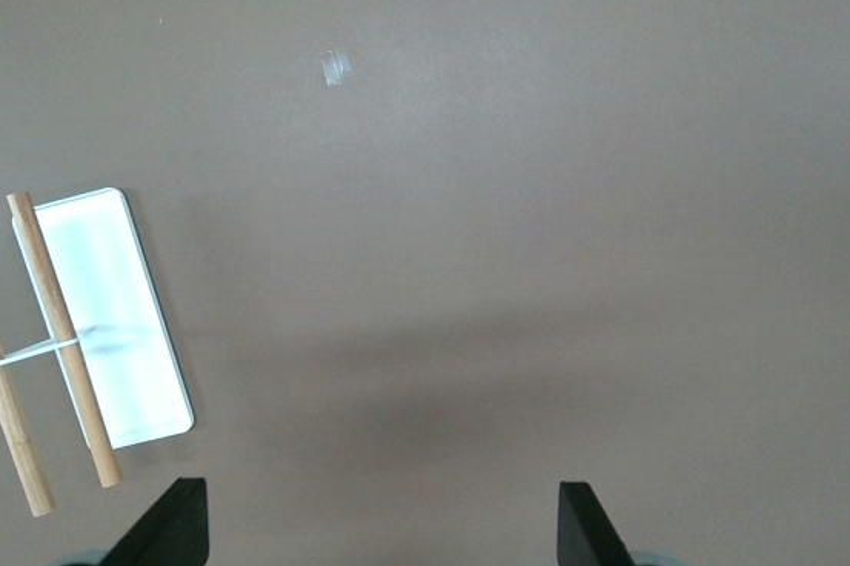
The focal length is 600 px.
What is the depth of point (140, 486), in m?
0.59
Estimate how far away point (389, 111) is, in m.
0.54
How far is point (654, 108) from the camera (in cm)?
53.8
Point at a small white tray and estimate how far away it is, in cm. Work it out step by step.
Location: (88, 229)
Endpoints: (77, 195), (156, 438)
Apparent size = √((156 - 77)² + (438 - 195)²) = 256 px
Physical size ≈ 24.4 cm
Depth = focal length × physical size / apparent size = 600 × 24.4 / 256 = 57.2 cm
